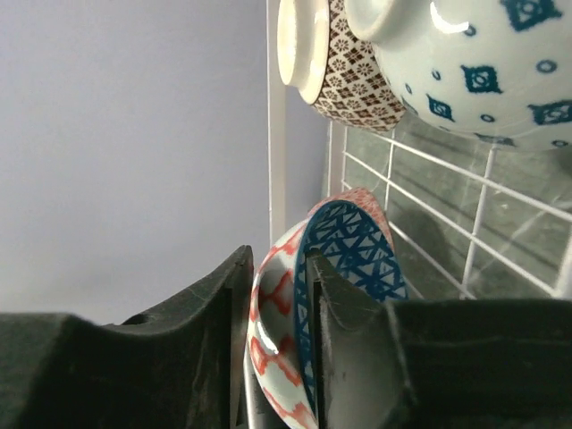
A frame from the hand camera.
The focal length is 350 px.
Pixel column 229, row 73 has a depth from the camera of 45 cm.
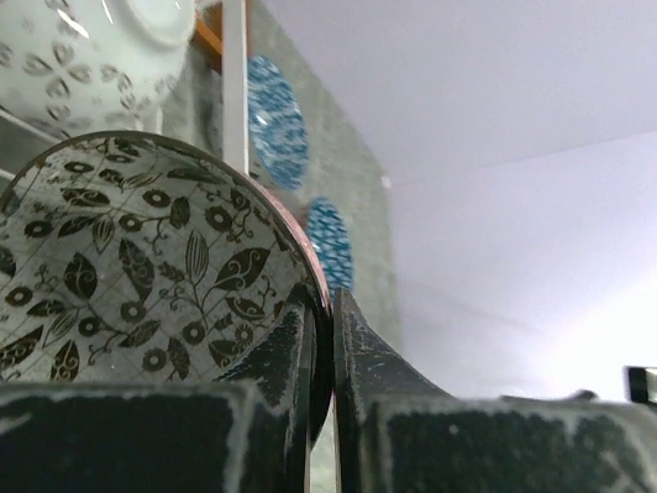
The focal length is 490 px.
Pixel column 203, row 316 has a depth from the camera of 18 cm.
